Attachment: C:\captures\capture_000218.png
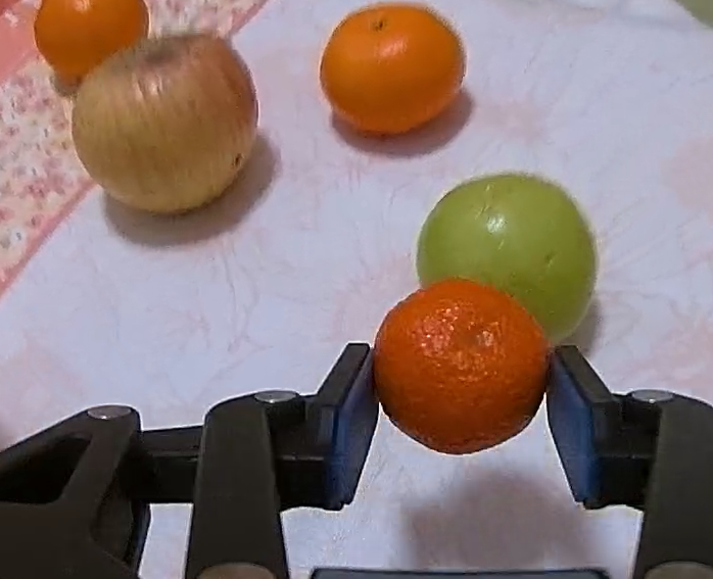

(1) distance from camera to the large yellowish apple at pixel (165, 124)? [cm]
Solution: 25.6cm
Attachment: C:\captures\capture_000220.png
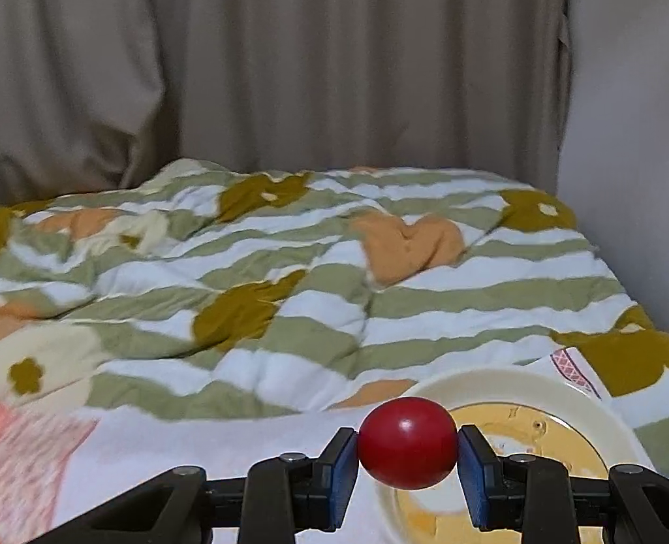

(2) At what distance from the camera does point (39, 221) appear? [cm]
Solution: 100.0cm
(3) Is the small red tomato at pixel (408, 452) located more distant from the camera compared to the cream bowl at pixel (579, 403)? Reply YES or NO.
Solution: NO
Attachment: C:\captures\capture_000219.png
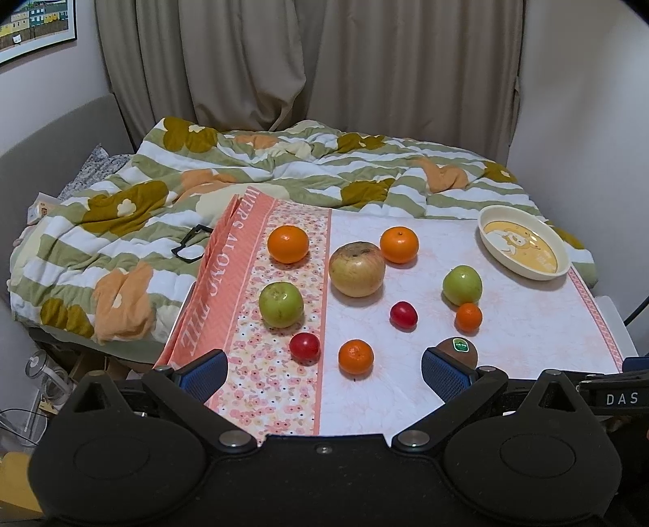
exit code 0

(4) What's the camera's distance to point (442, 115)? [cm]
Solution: 135.2cm
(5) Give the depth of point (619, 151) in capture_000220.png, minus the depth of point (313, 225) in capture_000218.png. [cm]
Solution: 70.3cm
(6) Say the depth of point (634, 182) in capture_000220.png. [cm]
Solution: 94.9cm
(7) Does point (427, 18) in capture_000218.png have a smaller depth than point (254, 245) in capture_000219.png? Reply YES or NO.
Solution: YES
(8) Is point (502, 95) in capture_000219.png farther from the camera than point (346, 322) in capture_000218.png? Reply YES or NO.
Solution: YES
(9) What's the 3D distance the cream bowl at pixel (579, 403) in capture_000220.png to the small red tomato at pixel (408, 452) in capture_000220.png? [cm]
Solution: 26.9cm
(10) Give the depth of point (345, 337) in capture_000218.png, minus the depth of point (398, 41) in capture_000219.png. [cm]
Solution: -82.4cm
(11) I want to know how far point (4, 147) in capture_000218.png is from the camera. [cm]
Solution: 34.0cm
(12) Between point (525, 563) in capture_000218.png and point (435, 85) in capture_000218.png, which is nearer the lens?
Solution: point (525, 563) in capture_000218.png
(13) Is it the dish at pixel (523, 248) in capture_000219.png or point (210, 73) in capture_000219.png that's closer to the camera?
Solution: the dish at pixel (523, 248) in capture_000219.png
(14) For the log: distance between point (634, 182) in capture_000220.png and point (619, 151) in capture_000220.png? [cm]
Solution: 9.2cm
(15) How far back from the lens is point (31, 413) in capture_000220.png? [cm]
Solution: 42.1cm
